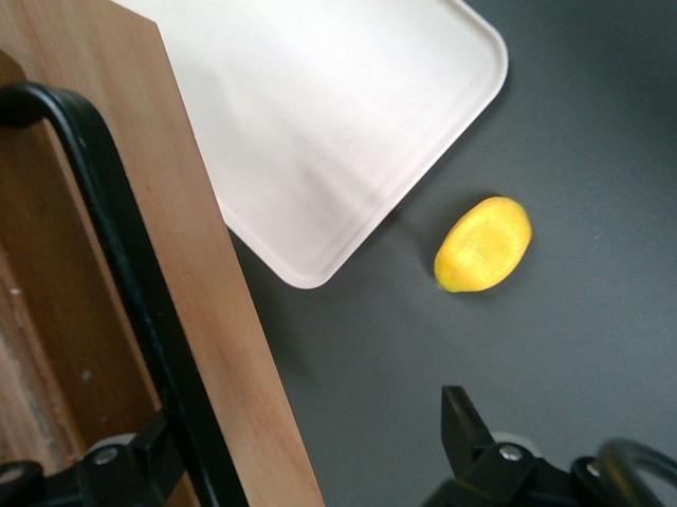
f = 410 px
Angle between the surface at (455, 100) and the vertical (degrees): 90
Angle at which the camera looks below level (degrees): 69
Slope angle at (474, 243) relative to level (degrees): 3
